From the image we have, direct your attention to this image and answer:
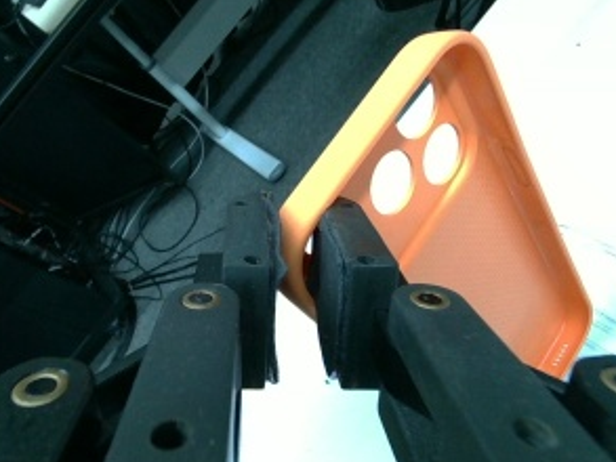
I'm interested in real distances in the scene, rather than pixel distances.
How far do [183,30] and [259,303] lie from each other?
151.7cm

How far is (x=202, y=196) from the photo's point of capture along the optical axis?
154.7 centimetres

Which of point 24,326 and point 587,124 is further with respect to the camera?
point 24,326

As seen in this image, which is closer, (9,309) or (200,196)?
(9,309)

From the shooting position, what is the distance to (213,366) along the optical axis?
2.32 inches

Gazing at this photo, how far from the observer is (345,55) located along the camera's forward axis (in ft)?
4.89

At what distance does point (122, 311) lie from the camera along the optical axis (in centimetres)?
142.9

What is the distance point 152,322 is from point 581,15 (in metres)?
1.31

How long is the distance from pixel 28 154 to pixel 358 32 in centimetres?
114.7

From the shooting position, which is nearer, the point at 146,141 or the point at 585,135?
the point at 585,135

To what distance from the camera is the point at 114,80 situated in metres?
1.51

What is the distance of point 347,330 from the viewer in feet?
0.28

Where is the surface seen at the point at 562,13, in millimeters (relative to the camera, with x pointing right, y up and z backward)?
(186, 161, -355)

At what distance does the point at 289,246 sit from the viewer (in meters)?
0.11

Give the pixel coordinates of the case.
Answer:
(493, 221)

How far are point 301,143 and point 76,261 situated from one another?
88.0 centimetres

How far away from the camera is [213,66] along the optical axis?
6.264ft

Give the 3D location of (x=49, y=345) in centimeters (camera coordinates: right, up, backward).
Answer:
(-74.7, -33.2, -123.6)
